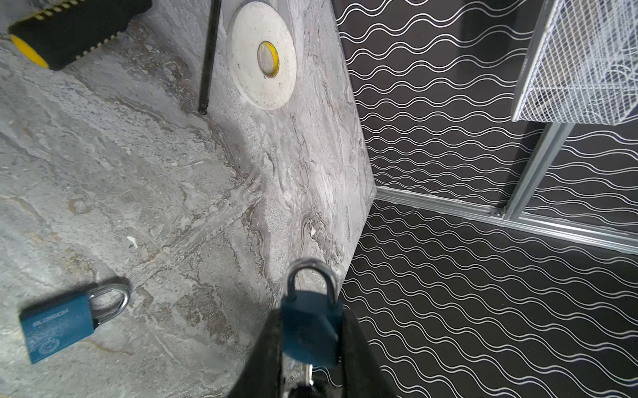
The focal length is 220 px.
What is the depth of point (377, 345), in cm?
61.2
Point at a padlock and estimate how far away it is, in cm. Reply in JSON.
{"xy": [58, 324], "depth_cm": 17.0}
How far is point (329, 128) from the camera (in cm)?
48.2
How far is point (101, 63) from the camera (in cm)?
17.6
